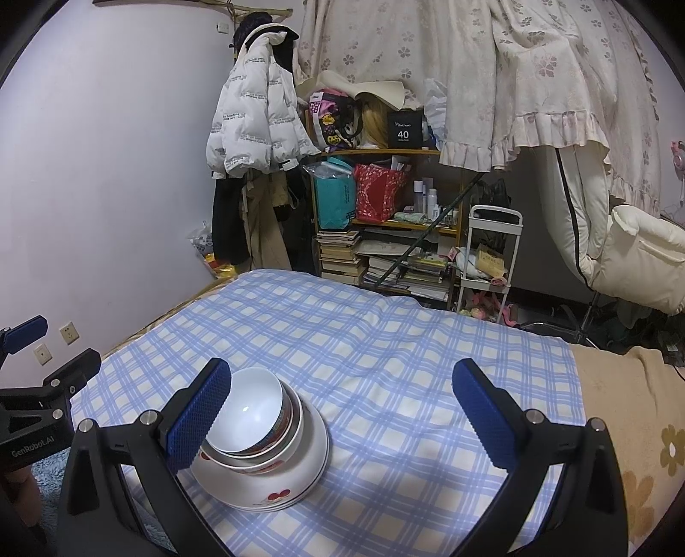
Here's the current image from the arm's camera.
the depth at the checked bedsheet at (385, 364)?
roughly 0.410 m
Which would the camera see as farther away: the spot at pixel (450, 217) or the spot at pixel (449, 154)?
the spot at pixel (450, 217)
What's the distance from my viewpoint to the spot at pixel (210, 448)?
roughly 0.231 m
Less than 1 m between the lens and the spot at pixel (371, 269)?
nope
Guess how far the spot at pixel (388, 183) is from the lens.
roughly 1.045 m
